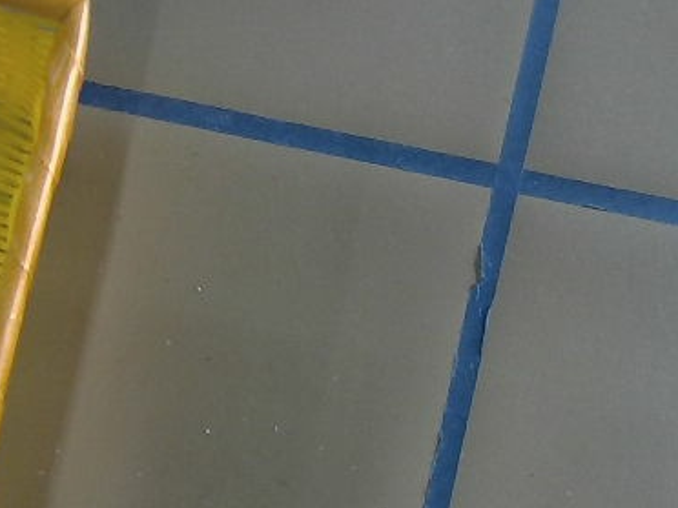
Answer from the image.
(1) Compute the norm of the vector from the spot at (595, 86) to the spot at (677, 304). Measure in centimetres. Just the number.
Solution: 9.4
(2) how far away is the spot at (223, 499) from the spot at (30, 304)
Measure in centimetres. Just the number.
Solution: 11.1
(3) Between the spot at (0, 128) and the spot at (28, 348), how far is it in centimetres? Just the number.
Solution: 8.9
